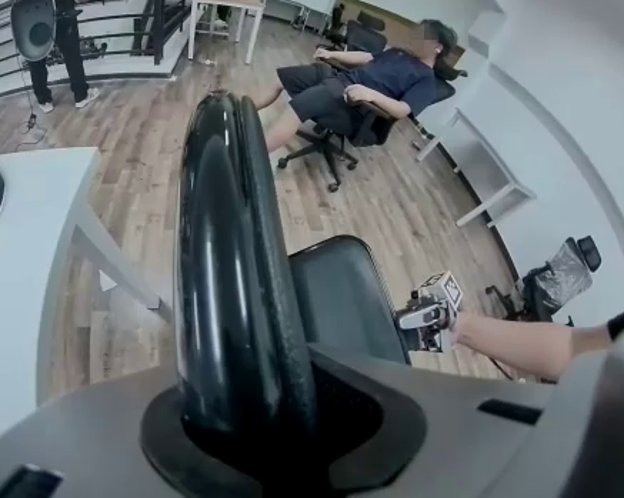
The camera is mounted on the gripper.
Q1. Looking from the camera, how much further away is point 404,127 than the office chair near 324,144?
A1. 135 centimetres

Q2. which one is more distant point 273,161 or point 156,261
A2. point 273,161

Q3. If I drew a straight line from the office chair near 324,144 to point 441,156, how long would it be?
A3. 241 centimetres

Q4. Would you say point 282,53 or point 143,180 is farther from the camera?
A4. point 282,53

